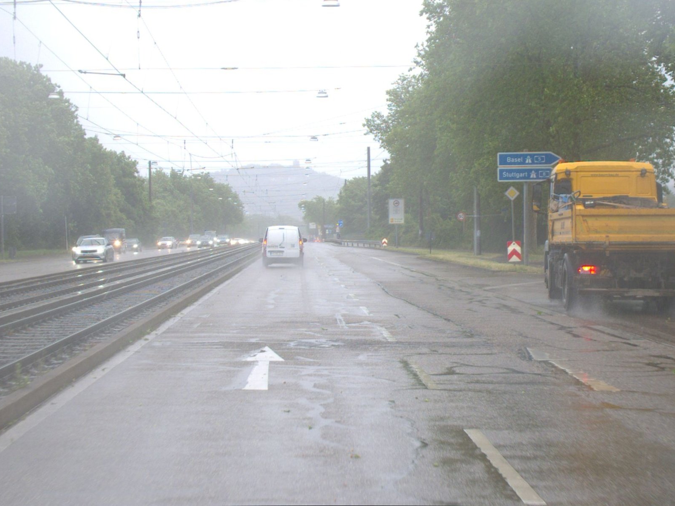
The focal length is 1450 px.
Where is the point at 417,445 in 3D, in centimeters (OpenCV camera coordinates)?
(59, 140, 1057)

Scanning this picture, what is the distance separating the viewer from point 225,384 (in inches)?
573

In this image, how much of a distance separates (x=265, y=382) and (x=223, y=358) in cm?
286

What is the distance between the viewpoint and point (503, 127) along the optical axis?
6676 cm

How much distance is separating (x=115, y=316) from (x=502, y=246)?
2849 centimetres

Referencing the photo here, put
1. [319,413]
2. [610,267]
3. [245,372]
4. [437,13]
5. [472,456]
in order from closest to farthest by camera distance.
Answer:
[472,456], [319,413], [245,372], [610,267], [437,13]

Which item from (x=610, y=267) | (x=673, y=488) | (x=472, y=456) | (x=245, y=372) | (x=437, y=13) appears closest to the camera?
(x=673, y=488)

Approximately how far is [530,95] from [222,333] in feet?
149

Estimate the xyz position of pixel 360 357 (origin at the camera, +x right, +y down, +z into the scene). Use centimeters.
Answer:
(29, 128, 1782)

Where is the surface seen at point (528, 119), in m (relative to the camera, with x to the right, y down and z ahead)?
(8.78, -6.11, 66.28)

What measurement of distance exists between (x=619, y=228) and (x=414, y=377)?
11410mm

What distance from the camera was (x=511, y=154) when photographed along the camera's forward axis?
5731 cm

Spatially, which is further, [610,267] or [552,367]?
[610,267]

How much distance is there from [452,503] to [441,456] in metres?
1.51

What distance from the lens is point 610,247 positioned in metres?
26.0

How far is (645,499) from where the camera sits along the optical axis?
8454 millimetres

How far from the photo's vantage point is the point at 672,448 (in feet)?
33.5

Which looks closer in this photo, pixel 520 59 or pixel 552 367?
pixel 552 367

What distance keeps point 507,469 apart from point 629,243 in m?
17.0

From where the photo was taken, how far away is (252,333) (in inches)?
844

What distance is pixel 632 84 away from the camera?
2647 inches

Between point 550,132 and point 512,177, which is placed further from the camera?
point 550,132

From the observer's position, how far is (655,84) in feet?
215
